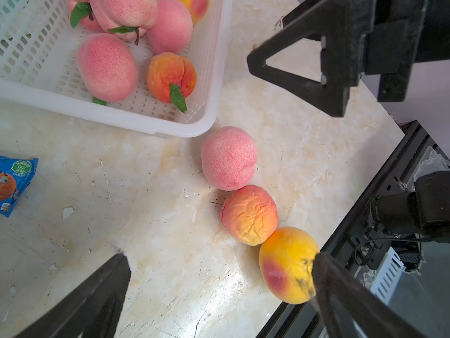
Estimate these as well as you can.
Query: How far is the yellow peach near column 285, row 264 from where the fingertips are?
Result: Approx. 0.173 meters
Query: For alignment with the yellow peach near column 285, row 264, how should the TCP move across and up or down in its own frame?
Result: Right: 0.080 meters, down: 0.125 meters
